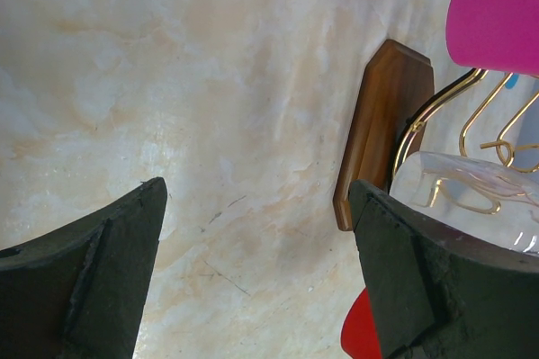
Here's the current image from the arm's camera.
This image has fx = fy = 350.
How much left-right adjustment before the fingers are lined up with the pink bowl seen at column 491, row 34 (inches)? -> right: 5.6 inches
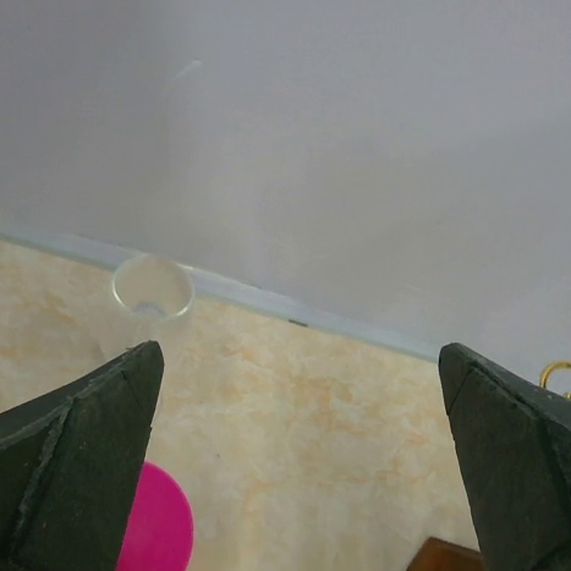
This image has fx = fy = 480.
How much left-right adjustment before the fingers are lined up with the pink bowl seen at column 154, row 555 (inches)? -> left: 3.2 inches
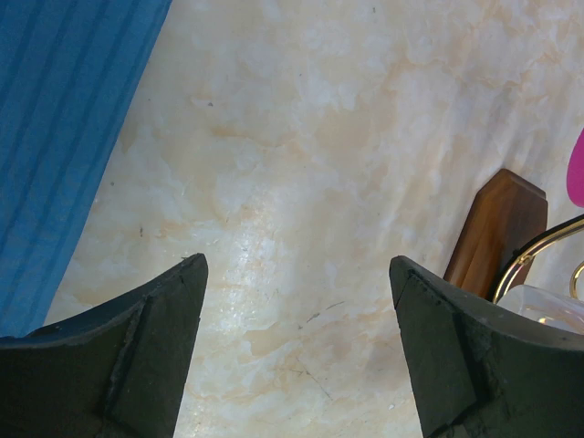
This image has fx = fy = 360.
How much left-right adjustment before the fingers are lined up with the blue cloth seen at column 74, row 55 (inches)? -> left: 4.3 inches
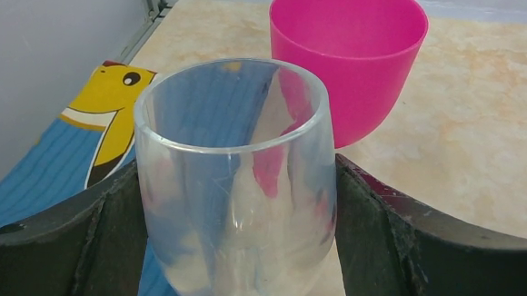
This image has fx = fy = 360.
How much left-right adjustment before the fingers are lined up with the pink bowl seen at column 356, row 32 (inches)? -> right: 2.8 inches
